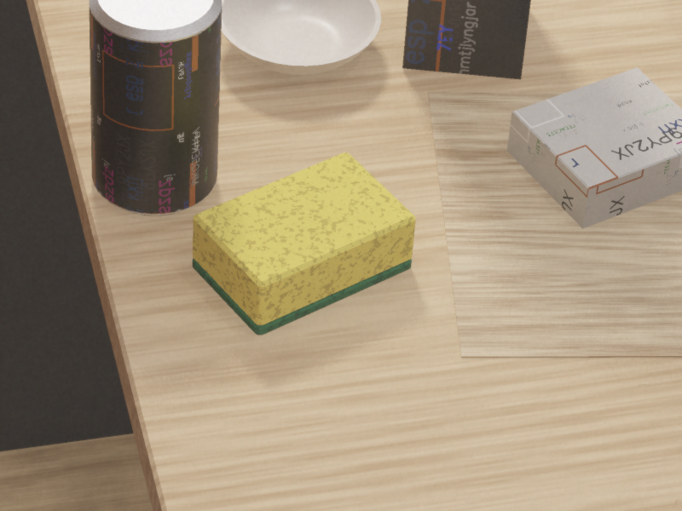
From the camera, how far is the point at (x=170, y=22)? 129cm
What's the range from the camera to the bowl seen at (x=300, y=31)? 148cm
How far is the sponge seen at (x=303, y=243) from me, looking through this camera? 130cm
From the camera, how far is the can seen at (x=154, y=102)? 131cm
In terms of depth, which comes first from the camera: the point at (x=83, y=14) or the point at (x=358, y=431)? the point at (x=358, y=431)
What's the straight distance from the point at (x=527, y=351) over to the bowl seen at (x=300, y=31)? 27cm
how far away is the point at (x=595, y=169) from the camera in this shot 137cm
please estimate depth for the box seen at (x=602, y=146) 138cm
